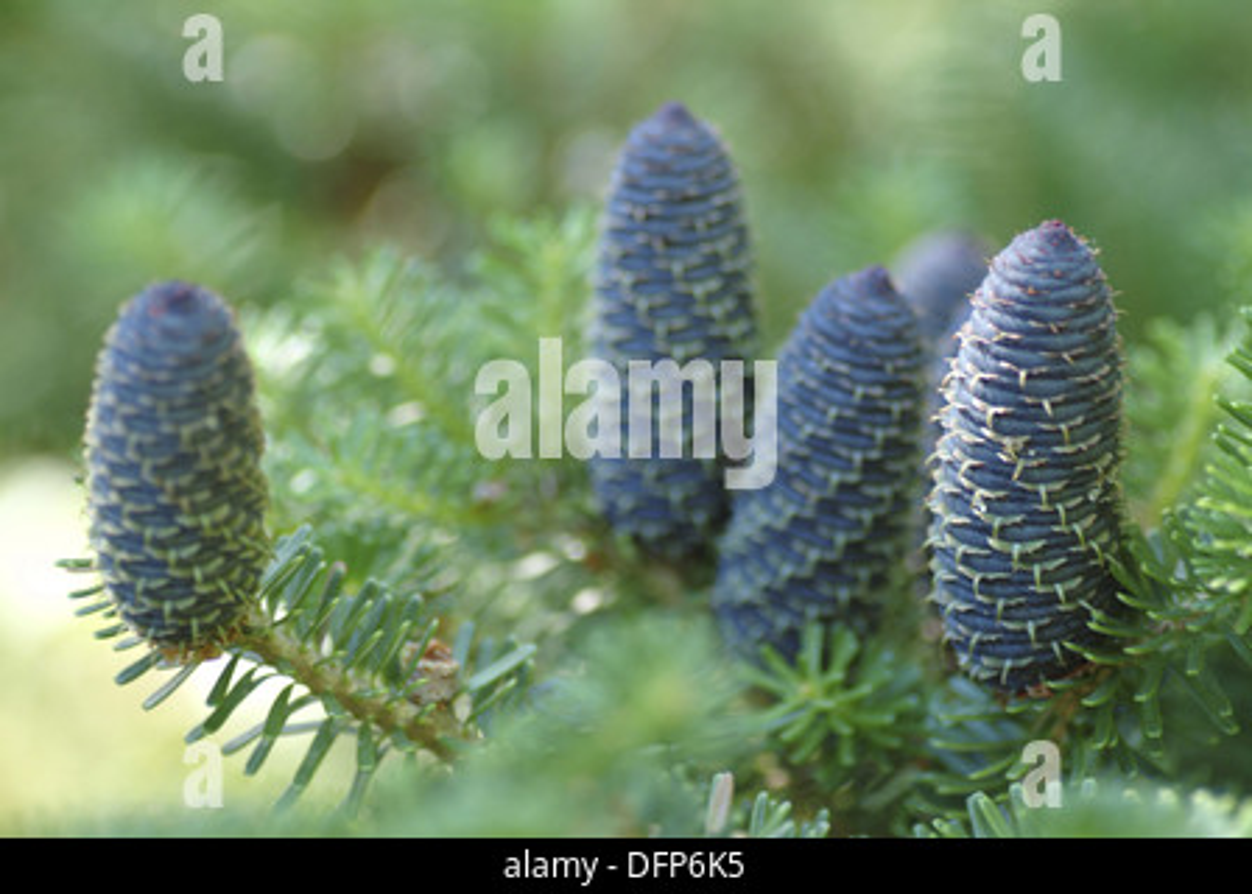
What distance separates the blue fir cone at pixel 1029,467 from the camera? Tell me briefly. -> About 270 mm from the camera.
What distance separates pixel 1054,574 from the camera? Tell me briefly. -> About 275 mm from the camera.
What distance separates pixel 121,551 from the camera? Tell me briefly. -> About 266 mm from the camera.
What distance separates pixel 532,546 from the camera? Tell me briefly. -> About 353 mm from the camera.
